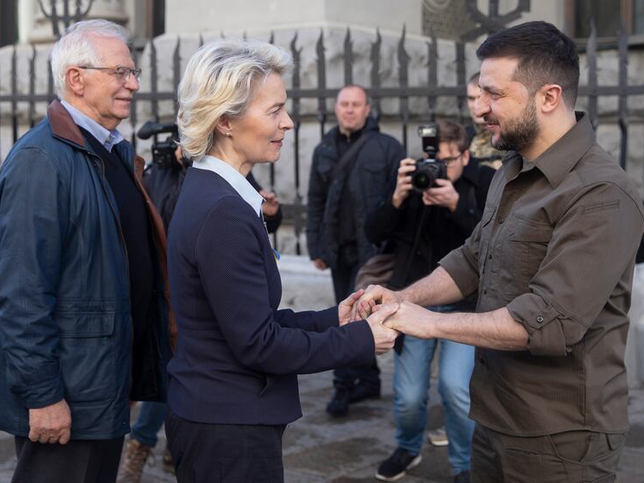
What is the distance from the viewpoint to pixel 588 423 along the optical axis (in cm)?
247

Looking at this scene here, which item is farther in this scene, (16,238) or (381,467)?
(381,467)

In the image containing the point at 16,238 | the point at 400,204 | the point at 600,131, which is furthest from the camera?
the point at 600,131

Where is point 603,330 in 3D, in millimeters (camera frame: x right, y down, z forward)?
(712, 225, 2486)

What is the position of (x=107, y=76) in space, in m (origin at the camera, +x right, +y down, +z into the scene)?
(-0.73, -0.56, 3.33)

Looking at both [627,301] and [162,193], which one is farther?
[162,193]

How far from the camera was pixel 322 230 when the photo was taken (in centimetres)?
597

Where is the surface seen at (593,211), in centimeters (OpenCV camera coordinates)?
(66, -7, 238)

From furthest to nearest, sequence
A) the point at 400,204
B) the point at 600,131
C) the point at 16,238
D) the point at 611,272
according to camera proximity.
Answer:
the point at 600,131 → the point at 400,204 → the point at 16,238 → the point at 611,272

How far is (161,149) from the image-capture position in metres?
4.85

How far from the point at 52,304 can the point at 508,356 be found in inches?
53.2

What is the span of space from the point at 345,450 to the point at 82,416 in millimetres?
2130

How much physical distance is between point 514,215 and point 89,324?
134 centimetres

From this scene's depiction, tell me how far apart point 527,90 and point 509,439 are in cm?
91

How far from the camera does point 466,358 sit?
4211 mm

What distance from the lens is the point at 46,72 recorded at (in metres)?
8.89

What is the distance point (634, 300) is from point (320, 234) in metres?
1.92

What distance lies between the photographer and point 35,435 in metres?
2.91

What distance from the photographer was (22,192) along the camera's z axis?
2.95 meters

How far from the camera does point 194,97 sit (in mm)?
2533

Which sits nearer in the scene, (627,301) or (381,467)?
(627,301)

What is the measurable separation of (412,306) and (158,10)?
844 centimetres

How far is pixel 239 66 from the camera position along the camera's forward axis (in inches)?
98.5
